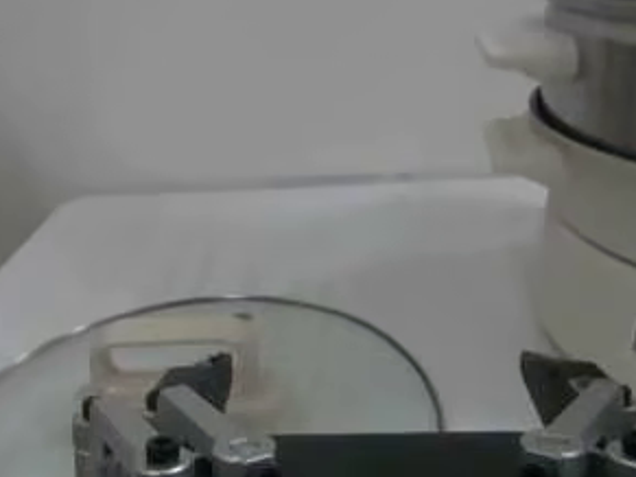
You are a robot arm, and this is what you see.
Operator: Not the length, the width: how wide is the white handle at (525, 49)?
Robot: 49 mm
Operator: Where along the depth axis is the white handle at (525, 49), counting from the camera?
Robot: 377 mm
